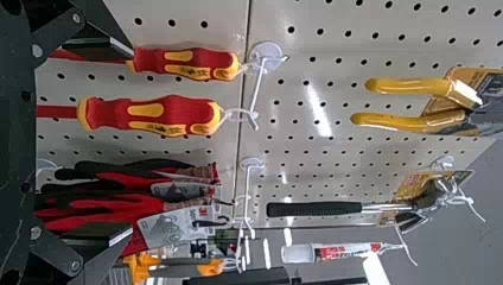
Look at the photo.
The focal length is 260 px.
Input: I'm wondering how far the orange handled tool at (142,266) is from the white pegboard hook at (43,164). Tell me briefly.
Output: Looks like 21.6 centimeters.
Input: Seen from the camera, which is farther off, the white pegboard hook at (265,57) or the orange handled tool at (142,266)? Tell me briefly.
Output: The orange handled tool, I'd say.
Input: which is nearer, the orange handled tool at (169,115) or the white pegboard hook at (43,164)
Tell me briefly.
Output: Looks like the orange handled tool.
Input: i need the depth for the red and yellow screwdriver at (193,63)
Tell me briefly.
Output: 22.8 centimeters.
